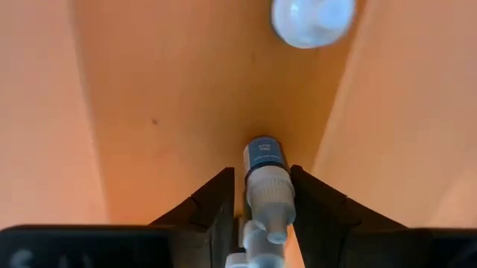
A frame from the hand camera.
Q: wrist camera: gripper needs up or down to point at the blue food coloring bottle @ (262, 161)?
A: up
